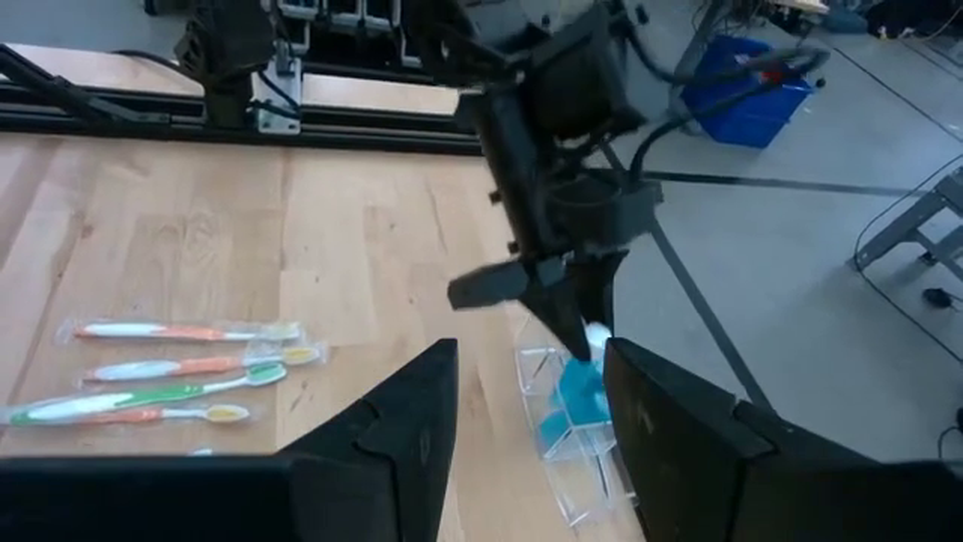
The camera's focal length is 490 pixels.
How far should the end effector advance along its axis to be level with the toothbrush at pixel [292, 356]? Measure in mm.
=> About 296mm.
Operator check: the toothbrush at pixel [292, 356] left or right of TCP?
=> Left.
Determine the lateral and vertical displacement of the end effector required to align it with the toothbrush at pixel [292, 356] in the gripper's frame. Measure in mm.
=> 188mm left, then 172mm down.
